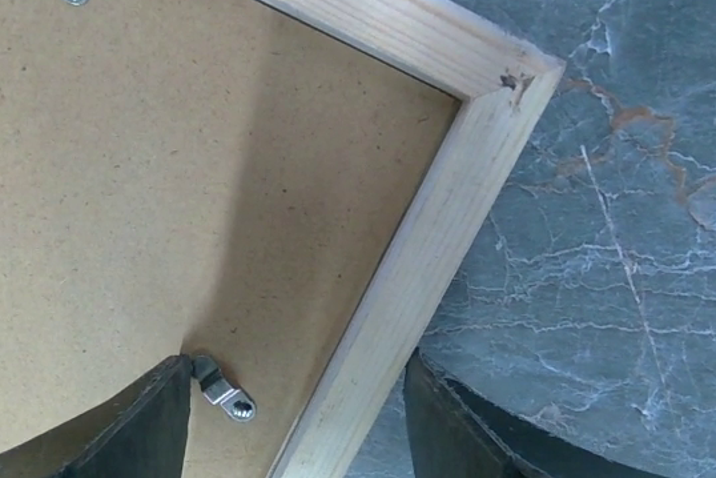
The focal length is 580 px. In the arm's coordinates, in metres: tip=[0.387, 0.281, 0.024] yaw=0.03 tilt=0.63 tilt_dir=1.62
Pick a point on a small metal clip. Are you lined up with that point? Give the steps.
Small metal clip: pixel (221, 392)
Where the gripper would land if lowered straight down: (297, 357)
Offset right in the picture ≈ -0.021 m
Offset up in the picture ≈ -0.009 m
Picture right, in the arm's axes = (cos(yaw), sin(yaw)) = (cos(0.03), sin(0.03)) = (1.000, 0.030)
Picture up, in the arm's axes = (-sin(yaw), cos(yaw)) = (-0.030, 1.000)
Move = offset right · picture right + offset up · picture up = -0.021 · (1.000, 0.030) + (-0.009) · (-0.030, 1.000) = (-0.021, -0.010) m
Target = tip + move = (0.387, 0.281) + (-0.021, -0.010) = (0.366, 0.271) m
Distance to move = √((-0.021)² + (-0.010)²) = 0.023 m
Lined up (within 0.02 m)? 0.023 ≥ 0.02, so no
